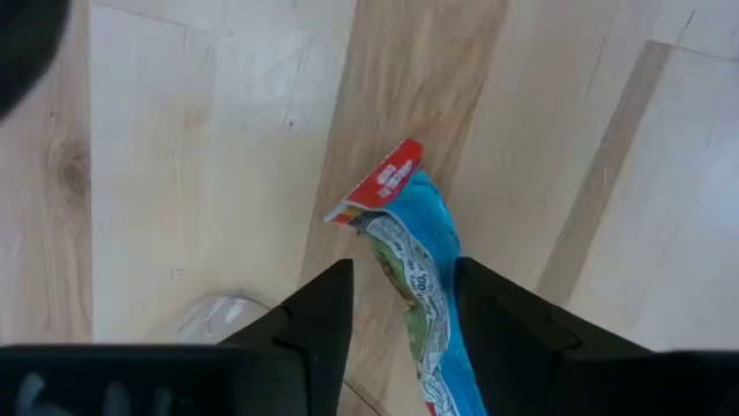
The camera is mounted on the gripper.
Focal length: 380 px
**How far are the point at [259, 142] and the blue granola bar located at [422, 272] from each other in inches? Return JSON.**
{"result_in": 2.9}

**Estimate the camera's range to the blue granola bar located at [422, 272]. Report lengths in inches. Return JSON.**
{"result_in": 4.4}

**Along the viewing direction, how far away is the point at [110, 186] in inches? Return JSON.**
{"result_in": 5.6}

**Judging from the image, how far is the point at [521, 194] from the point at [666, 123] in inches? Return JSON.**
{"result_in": 2.0}

